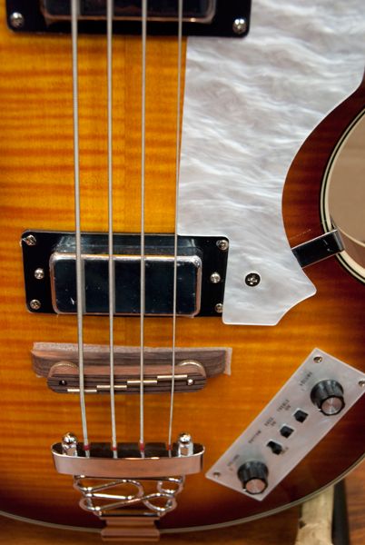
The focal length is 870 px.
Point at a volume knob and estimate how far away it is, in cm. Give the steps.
Location: (328, 397)
Opposite edges: (319, 382), (338, 412)
Size in pixels = sqrt((338 - 319)**2 + (412 - 382)**2) = 36 px
Actual size ~ 1.6 cm
Distance = focal length * actual size / size in pixels = 870 * 1.6 / 36 = 38.7 cm
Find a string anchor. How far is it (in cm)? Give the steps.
Location: (128, 481)
Opposite edges: (55, 467), (197, 472)
Size in pixels = sqrt((197 - 55)**2 + (472 - 467)**2) = 142 px
Actual size ~ 6.6 cm
Distance = focal length * actual size / size in pixels = 870 * 6.6 / 142 = 40.4 cm
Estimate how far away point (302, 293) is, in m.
0.377
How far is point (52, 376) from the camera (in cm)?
38.4
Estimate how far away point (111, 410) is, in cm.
39.8
